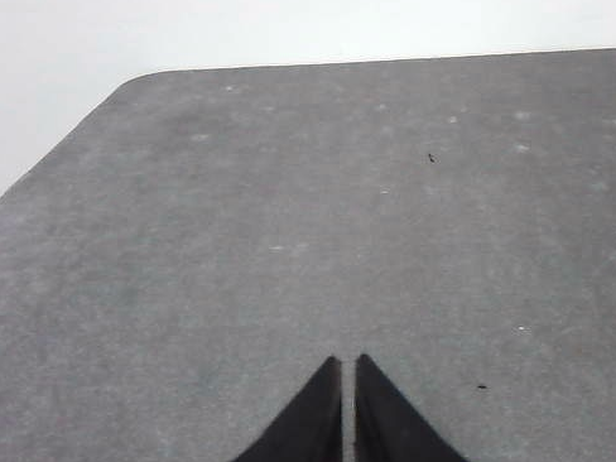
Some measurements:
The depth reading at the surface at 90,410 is 10.8 in.
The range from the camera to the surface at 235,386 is 11.0 in.
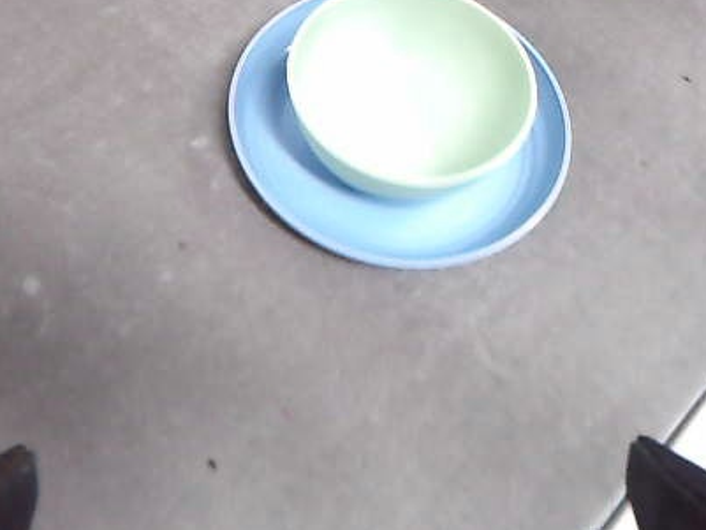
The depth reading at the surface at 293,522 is 14.9 in.
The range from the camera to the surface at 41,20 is 19.6 in.
